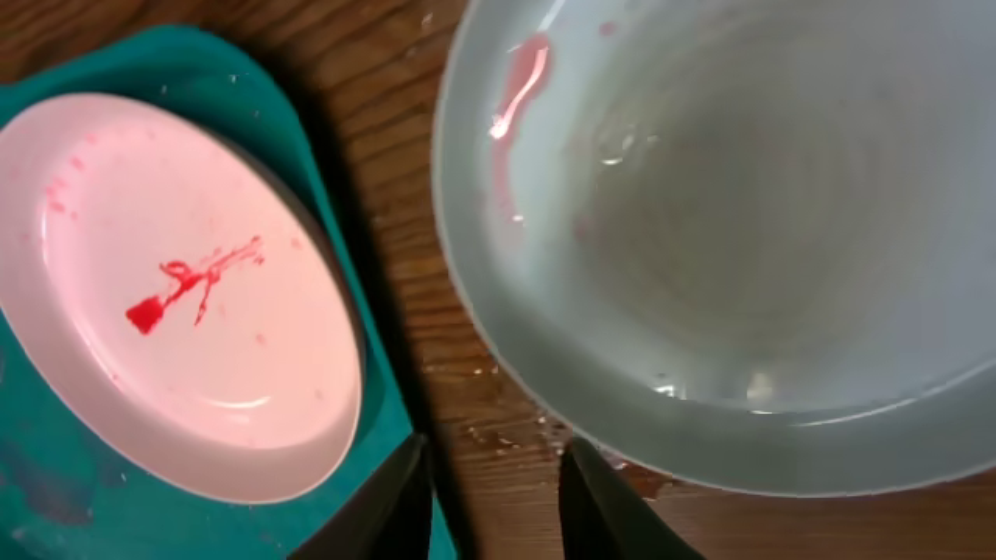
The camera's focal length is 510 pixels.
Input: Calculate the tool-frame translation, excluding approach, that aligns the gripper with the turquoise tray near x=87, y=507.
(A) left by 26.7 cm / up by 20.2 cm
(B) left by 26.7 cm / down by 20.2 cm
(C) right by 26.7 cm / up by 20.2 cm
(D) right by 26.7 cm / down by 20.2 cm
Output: B
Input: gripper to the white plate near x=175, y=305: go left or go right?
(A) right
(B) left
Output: B
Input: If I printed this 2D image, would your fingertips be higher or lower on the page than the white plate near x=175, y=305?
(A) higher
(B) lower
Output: B
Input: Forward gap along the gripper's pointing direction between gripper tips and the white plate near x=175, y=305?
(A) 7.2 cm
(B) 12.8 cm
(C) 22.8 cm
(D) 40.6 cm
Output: B
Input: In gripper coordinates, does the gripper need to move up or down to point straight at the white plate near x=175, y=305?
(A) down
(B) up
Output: A
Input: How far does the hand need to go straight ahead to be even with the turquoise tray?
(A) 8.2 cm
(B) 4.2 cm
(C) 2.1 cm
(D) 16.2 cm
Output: D
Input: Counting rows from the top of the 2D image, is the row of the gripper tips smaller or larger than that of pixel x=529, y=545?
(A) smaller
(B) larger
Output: A
